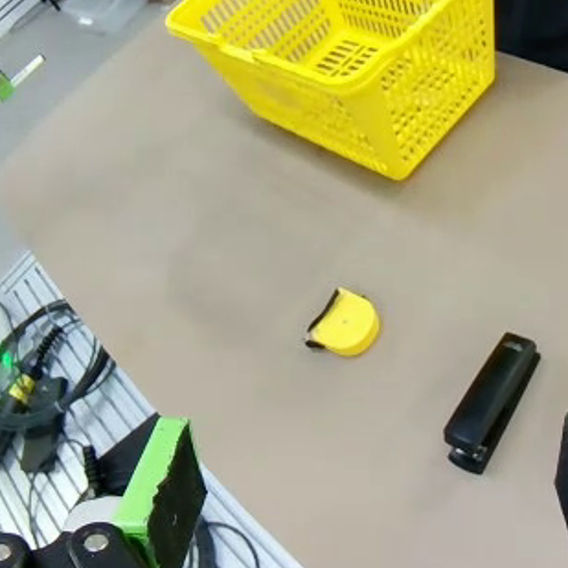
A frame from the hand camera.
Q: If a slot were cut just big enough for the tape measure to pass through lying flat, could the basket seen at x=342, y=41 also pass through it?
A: no
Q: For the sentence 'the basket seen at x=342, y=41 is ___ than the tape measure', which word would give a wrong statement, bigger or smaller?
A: smaller
